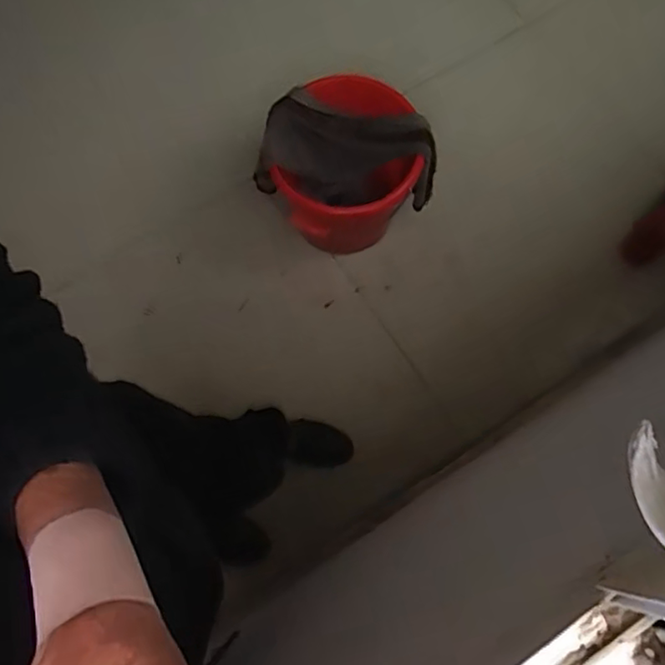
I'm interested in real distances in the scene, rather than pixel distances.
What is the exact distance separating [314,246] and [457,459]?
20.86 inches

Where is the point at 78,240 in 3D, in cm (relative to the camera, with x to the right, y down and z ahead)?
(-57.0, -20.8, 135.6)

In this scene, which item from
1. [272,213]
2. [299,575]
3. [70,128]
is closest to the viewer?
[299,575]

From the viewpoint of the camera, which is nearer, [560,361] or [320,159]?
[320,159]

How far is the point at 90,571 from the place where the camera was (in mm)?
226

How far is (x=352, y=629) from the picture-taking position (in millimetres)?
889

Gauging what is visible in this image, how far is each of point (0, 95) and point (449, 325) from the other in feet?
3.588

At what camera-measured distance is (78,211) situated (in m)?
1.340

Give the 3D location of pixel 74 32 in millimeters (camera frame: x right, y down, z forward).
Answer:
(-474, -552, 1108)

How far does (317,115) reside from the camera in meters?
1.166

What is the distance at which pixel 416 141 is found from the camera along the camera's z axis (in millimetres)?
1134

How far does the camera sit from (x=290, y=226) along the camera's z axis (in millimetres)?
1239

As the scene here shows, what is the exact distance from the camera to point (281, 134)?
113.1 cm

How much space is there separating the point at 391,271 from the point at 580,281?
0.488 meters

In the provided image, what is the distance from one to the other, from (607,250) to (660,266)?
12.3 centimetres

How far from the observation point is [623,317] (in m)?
1.461

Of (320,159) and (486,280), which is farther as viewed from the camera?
(486,280)

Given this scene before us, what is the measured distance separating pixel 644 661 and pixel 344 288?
1.121 metres

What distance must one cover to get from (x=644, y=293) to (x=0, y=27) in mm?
1474

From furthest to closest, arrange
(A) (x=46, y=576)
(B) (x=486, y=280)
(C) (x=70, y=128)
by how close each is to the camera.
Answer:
(B) (x=486, y=280)
(C) (x=70, y=128)
(A) (x=46, y=576)

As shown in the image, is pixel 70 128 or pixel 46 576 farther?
pixel 70 128

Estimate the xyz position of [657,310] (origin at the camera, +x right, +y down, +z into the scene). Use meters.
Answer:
(0.773, -0.053, 1.432)

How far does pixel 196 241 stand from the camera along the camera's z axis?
4.235 feet
